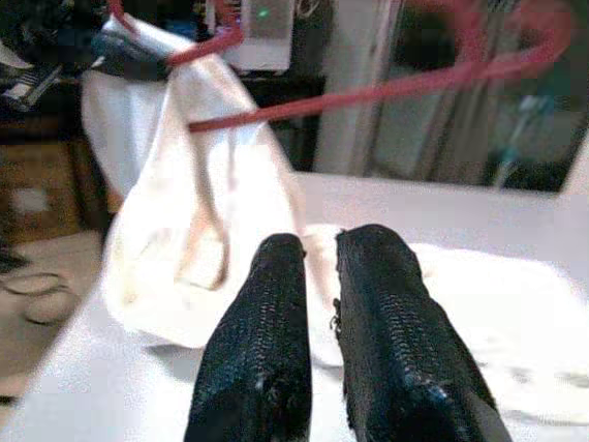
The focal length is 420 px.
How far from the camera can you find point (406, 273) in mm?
76

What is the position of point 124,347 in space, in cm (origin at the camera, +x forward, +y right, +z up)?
(29.1, -11.8, -8.8)

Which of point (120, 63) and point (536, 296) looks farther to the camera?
point (536, 296)

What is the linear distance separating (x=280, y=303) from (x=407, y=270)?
25 millimetres

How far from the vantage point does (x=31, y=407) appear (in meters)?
0.252

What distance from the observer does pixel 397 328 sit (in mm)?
63

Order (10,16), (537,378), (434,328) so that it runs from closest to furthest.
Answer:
(434,328)
(10,16)
(537,378)

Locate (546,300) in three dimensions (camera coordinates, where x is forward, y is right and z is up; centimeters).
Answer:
(40.9, 24.5, -7.7)

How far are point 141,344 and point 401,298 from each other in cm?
26.7

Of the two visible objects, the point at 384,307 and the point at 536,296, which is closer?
the point at 384,307

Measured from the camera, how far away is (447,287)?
405 millimetres

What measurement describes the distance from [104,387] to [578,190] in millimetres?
941

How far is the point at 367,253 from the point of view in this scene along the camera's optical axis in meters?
0.085

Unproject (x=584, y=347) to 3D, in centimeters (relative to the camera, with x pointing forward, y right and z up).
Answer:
(35.5, 24.3, -10.6)

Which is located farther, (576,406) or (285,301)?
(576,406)

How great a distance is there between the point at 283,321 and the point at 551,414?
30.7 centimetres

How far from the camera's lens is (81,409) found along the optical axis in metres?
0.253

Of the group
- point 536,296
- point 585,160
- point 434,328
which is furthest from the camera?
point 585,160

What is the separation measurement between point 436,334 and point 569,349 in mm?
366

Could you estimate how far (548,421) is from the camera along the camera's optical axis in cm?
28.5

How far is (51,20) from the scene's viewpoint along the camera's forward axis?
256 mm

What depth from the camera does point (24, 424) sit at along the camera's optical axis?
242mm

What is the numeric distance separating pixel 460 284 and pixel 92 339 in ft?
1.079
